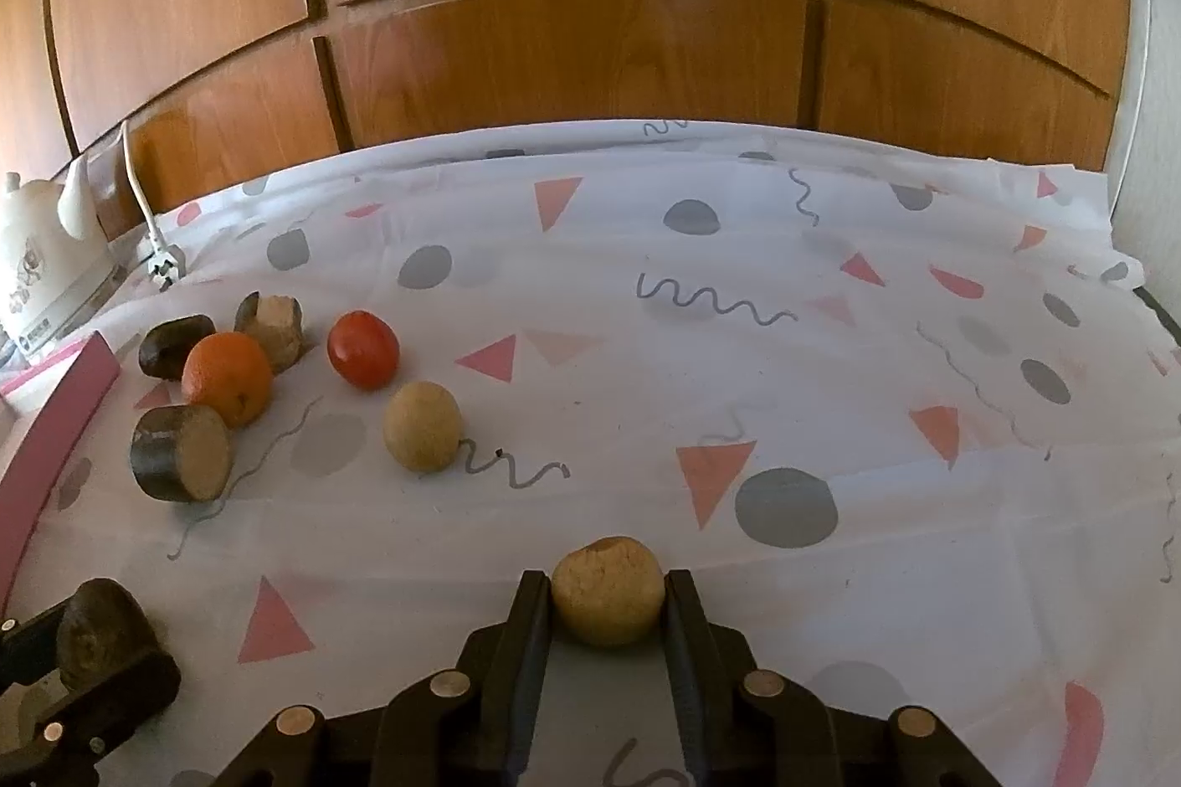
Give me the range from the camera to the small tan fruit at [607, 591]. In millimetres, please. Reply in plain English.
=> The estimated depth of the small tan fruit at [607, 591] from the camera is 107 mm.
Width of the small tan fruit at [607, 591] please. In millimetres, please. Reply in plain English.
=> The width across the small tan fruit at [607, 591] works out to 25 mm.
